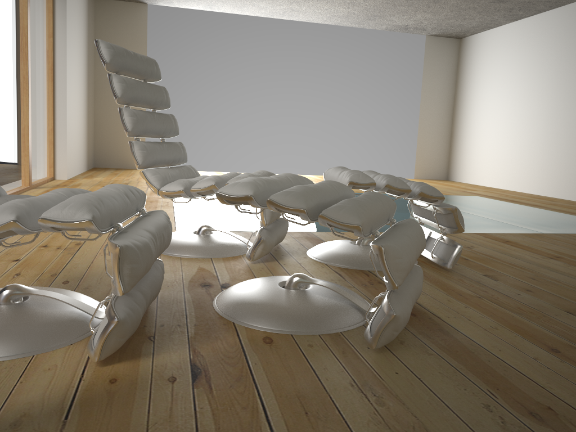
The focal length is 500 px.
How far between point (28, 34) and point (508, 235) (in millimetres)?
4195

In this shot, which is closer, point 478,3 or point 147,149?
point 147,149

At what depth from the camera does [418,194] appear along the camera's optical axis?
221 cm

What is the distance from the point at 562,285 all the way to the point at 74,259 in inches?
83.1

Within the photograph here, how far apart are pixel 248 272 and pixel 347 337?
73 cm

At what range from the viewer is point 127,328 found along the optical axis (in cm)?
121

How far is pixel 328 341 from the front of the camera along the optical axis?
4.63ft

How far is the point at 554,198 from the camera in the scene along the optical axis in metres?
6.39

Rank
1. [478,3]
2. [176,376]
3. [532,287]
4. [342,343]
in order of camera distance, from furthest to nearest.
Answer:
[478,3] → [532,287] → [342,343] → [176,376]

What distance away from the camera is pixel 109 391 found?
3.53 ft

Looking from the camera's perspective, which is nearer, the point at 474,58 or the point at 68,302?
the point at 68,302

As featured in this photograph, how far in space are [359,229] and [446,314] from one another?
60 centimetres

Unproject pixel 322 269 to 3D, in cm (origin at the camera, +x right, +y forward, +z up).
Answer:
(15, 220, -30)

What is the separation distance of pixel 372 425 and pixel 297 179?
0.98m

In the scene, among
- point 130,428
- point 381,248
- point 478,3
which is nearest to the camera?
point 130,428

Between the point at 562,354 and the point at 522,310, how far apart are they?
1.23ft

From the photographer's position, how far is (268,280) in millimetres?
1766

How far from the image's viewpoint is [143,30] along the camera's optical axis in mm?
7406

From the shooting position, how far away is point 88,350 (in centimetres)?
121

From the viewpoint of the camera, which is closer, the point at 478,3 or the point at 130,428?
the point at 130,428

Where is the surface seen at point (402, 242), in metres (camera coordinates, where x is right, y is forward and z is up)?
(0.32, 1.39, -0.12)

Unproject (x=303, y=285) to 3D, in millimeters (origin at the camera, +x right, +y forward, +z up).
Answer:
(52, 1676, -284)

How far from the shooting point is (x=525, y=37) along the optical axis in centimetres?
705
